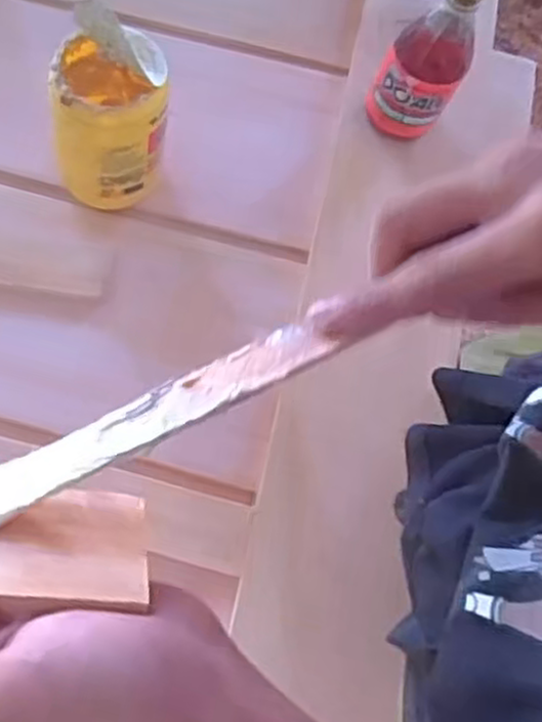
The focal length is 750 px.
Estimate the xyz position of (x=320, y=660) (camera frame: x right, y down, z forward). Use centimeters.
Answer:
(2.9, 20.1, 55.8)

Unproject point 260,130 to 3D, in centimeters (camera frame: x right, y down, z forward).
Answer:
(-1.1, -22.3, 70.7)

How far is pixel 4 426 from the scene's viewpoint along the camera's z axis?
589 millimetres

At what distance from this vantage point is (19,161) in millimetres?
670

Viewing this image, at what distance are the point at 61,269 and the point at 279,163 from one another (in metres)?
0.231

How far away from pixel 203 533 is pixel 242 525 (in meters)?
0.030

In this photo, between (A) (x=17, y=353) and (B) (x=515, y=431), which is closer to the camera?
(B) (x=515, y=431)

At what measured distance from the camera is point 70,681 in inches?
9.17

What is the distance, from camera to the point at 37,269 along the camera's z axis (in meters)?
0.620

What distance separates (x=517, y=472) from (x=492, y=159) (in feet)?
0.655

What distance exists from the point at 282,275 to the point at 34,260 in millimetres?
219

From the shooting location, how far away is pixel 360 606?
57.8 centimetres

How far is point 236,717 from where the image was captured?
26.3 cm

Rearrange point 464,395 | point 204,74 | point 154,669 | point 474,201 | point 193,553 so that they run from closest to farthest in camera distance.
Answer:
point 154,669, point 474,201, point 464,395, point 193,553, point 204,74

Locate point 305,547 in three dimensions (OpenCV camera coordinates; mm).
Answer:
(22, 135, 596)

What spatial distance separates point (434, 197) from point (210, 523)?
0.373 meters

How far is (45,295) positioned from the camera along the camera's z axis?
618 mm

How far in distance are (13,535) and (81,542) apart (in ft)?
0.081

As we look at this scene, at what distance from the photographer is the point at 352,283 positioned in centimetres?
67.7

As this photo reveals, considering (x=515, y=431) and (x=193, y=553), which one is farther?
(x=193, y=553)

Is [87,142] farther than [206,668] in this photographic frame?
Yes

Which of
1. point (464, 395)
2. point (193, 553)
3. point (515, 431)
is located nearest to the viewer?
point (515, 431)

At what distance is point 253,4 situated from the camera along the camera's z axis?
0.767 m
